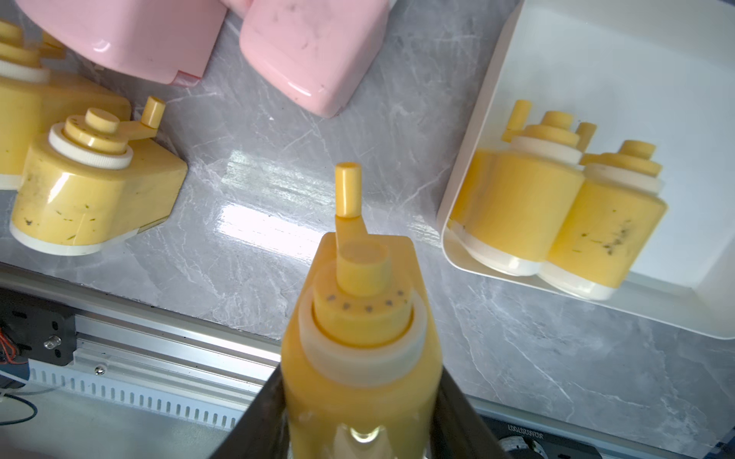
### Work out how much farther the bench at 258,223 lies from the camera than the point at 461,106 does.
3.4 cm

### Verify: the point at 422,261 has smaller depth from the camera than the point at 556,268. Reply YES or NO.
NO

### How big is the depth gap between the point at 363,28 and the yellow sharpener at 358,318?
6.2 cm

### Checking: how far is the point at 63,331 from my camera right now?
26.7 cm

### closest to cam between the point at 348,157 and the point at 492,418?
the point at 348,157

